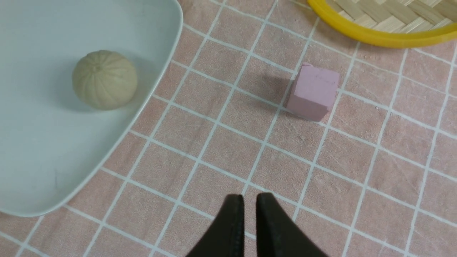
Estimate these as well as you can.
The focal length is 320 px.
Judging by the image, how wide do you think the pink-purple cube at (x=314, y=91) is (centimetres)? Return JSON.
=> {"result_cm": 3.8}
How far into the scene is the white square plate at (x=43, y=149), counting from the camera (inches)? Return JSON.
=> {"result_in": 11.2}
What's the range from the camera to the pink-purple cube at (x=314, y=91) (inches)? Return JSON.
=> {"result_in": 10.9}
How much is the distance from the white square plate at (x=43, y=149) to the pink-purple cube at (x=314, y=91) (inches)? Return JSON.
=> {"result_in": 9.5}
